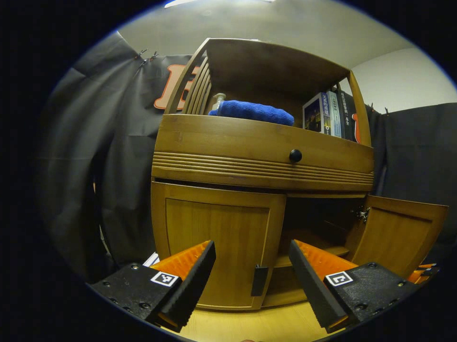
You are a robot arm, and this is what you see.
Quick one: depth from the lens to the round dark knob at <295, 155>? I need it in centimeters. 26.0 centimeters
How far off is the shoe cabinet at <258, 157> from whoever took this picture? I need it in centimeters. 27.2 centimeters
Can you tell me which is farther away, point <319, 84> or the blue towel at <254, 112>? point <319, 84>
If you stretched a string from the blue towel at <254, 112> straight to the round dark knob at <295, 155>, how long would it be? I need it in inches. 5.5 inches
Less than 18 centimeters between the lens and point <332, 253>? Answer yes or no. no
